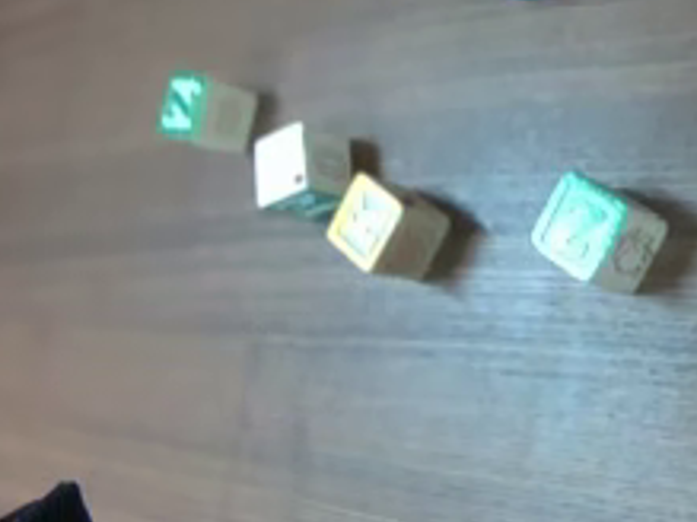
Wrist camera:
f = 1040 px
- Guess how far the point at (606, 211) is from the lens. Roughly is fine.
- It's roughly 0.33 meters from the lens.
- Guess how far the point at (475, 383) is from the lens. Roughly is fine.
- It's roughly 0.40 meters from the lens.
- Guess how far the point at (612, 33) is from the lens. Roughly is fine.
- It's roughly 0.38 meters from the lens.
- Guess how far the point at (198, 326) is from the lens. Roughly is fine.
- It's roughly 0.52 meters from the lens.
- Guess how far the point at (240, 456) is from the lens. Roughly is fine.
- It's roughly 0.48 meters from the lens.
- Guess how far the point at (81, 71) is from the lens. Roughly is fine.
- It's roughly 0.63 meters from the lens.
